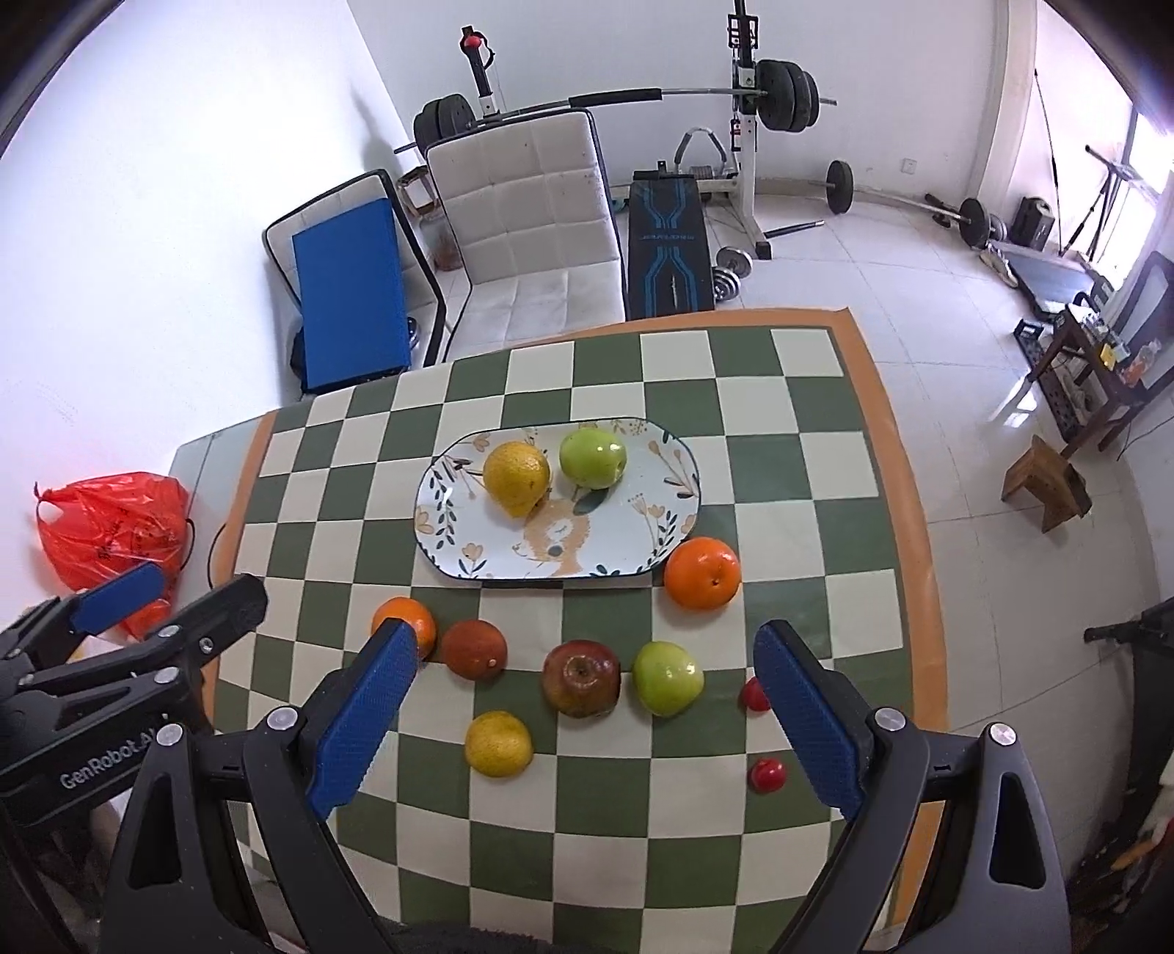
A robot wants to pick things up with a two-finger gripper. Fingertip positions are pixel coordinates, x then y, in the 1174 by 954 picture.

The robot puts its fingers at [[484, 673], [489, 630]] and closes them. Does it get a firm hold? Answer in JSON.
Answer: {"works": false, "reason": "too_narrow"}

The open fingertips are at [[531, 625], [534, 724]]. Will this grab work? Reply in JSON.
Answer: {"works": false, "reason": "misses"}

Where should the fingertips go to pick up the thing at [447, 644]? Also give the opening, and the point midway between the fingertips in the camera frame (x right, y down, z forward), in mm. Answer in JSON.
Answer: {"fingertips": [[470, 691], [490, 611]], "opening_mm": 73, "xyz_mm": [-89, 133, 370]}

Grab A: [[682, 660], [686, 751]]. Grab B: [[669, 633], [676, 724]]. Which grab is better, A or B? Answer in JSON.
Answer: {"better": "B", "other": "finger_hits_object"}

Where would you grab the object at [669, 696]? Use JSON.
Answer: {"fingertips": [[632, 635], [702, 714]]}

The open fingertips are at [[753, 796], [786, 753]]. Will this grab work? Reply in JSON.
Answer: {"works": true}

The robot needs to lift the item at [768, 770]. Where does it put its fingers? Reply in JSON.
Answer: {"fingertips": [[746, 796], [788, 750]]}

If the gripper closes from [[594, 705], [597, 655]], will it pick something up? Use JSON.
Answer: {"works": false, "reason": "too_narrow"}

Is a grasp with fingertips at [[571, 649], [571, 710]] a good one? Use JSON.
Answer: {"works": false, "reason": "too_narrow"}

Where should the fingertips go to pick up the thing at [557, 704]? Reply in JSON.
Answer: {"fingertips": [[575, 729], [592, 630]]}

